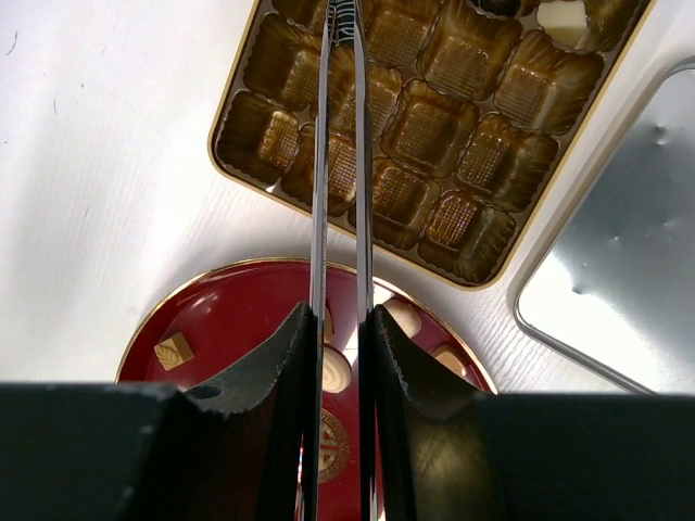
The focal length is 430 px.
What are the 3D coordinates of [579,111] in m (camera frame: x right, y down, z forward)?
(0.114, -0.074, 0.209)

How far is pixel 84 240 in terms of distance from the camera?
0.333 metres

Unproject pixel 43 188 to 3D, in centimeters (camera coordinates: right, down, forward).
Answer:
(-24.1, -5.7, 33.2)

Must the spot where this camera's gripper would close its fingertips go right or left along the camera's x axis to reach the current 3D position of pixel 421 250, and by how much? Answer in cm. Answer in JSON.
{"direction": "right", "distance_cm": 4.5}

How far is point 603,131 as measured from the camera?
25.3 cm

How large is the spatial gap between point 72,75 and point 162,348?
21.3cm

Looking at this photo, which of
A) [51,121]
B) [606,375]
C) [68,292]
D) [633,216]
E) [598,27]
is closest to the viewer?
[598,27]

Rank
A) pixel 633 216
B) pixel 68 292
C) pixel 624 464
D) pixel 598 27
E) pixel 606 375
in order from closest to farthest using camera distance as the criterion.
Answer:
pixel 624 464 → pixel 598 27 → pixel 633 216 → pixel 606 375 → pixel 68 292

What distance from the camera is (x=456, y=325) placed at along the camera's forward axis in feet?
0.953

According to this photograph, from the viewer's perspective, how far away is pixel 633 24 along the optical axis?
0.640 feet

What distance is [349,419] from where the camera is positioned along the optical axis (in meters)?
0.315

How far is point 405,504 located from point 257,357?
0.043 m

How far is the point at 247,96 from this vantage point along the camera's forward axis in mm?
242

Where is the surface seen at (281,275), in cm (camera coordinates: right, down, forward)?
(-4.8, 1.1, 30.2)

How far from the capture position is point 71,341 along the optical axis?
1.161 feet

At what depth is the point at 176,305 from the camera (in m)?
0.314

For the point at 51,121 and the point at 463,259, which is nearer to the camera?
the point at 463,259

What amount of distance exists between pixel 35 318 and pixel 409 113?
34.7cm

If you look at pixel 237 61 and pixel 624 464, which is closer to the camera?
pixel 624 464

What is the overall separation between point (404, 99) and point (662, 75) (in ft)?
0.485

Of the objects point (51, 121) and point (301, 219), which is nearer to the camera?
point (301, 219)

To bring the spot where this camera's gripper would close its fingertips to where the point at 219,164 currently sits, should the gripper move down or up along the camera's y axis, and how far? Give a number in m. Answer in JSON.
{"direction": "up", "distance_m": 0.073}

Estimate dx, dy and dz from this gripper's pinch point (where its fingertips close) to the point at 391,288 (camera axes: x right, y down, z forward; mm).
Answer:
(29, 0, 117)

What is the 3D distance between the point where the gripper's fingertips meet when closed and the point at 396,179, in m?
0.142

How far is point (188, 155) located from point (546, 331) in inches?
10.85

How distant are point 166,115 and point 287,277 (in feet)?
0.473

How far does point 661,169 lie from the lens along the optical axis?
0.820 ft
